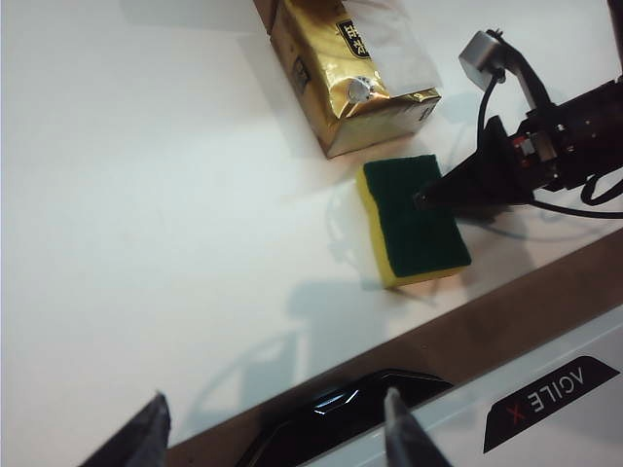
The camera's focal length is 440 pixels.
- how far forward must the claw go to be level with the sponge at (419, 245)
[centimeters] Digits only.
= 24
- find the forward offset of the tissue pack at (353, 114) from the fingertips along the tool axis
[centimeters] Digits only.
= 29
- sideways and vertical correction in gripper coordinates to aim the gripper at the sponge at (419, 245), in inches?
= 3 right; 4 down
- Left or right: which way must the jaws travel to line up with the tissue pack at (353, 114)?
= right
